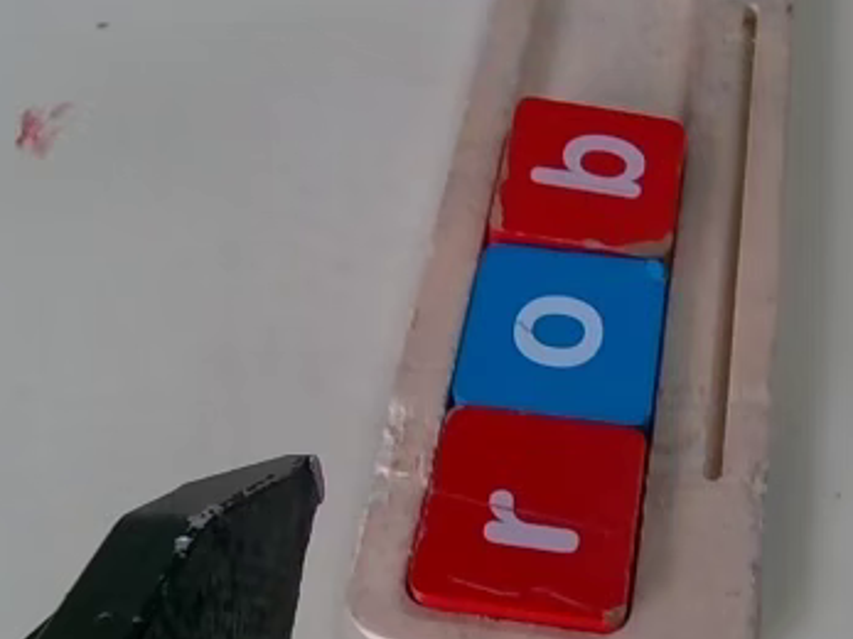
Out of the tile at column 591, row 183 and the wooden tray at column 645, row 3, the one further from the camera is the wooden tray.
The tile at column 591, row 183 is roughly 3.0 cm across.
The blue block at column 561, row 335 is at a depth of 15.1 cm.
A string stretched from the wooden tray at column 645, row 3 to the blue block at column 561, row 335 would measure 8.9 cm.
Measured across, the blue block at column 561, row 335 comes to 3.0 cm.
